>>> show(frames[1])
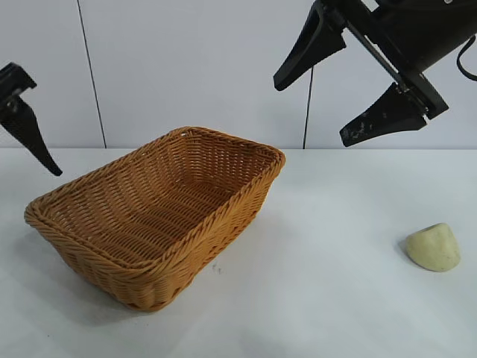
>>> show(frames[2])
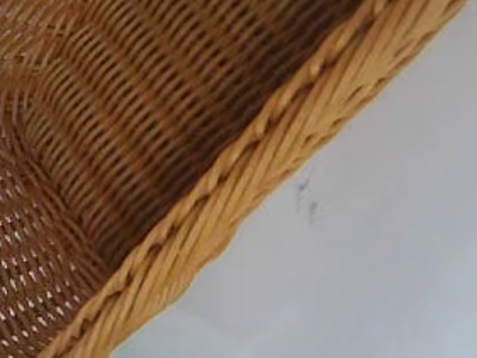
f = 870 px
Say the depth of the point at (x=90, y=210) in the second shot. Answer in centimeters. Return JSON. {"value_cm": 39.0}
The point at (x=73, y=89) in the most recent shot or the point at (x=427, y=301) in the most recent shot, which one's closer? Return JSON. {"value": "point at (x=427, y=301) in the most recent shot"}
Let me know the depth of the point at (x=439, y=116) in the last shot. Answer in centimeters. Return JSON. {"value_cm": 30.5}
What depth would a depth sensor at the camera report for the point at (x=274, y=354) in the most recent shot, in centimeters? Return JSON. {"value_cm": 33.5}
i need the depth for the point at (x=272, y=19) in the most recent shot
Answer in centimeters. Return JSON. {"value_cm": 34.3}
